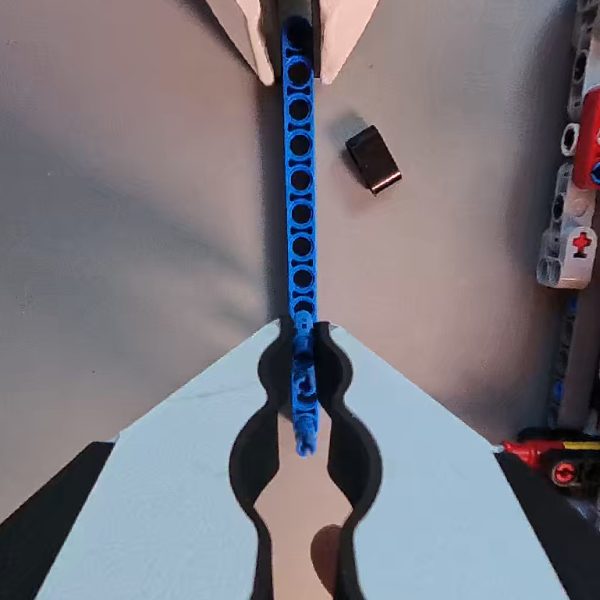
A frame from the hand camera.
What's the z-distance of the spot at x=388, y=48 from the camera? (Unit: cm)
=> The spot at x=388, y=48 lies at roughly 16.4 cm from the camera.
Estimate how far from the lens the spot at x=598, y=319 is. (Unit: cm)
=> In camera coordinates, the spot at x=598, y=319 has a depth of 16.4 cm.
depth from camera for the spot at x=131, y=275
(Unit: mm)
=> From the lens, the spot at x=131, y=275 is about 169 mm away.
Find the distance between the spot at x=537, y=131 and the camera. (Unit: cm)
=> In camera coordinates, the spot at x=537, y=131 has a depth of 16.8 cm.
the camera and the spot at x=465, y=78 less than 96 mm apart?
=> no
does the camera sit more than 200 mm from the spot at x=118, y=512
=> no
